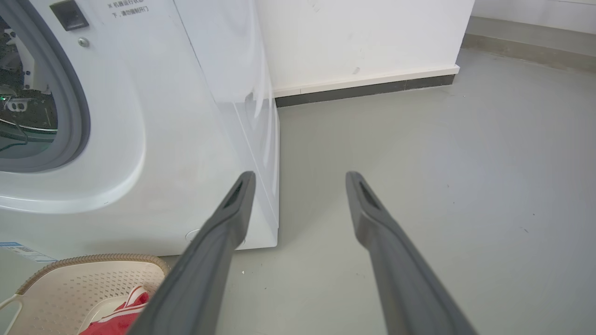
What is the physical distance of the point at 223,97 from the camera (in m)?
0.264

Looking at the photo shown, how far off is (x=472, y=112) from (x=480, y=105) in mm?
53

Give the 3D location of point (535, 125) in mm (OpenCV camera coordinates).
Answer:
(751, -124, 680)

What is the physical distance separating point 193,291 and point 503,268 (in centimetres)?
60.7

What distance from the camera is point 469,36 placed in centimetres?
105.6

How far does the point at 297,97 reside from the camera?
0.911m

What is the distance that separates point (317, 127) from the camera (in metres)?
0.816

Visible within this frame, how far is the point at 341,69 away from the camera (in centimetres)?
82.7

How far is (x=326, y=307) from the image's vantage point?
1.422 feet

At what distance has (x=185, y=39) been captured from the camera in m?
0.191

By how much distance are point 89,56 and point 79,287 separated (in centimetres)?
47.6

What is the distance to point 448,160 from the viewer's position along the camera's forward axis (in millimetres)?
636

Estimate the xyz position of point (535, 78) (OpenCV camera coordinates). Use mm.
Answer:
(938, -340, 846)

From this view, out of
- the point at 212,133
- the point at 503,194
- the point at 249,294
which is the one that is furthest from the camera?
the point at 503,194

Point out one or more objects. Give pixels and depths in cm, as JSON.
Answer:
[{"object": "dark skirting", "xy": [362, 85], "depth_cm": 86.7}, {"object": "basket", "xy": [70, 283], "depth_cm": 41.8}, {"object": "washing machine", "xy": [162, 116], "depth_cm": 24.3}, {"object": "red garment", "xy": [123, 311], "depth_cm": 39.4}]

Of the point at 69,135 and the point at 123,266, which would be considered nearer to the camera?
the point at 69,135

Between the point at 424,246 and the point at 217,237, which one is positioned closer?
the point at 217,237

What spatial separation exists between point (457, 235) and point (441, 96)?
56.8 cm
